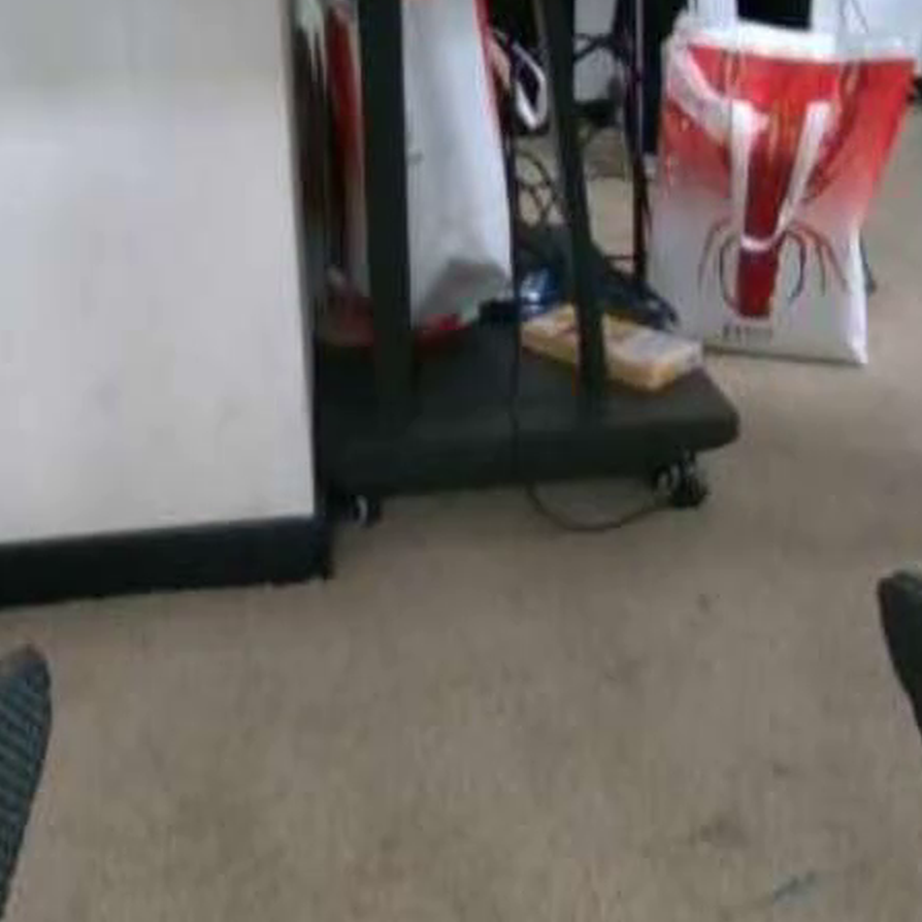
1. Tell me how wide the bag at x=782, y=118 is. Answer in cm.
25 centimeters
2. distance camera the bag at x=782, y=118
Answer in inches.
48 inches
